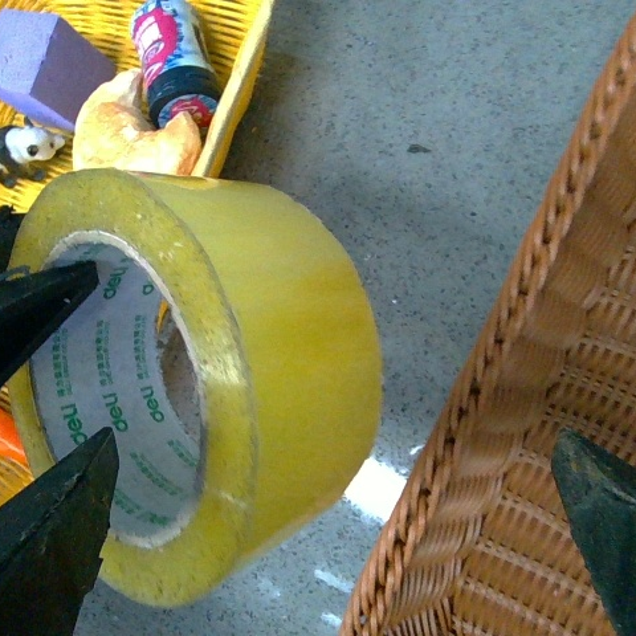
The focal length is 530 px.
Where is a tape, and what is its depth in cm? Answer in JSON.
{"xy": [253, 331], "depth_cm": 10.5}
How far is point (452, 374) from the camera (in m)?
0.280
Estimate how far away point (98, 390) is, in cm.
17.2
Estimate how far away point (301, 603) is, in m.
0.296
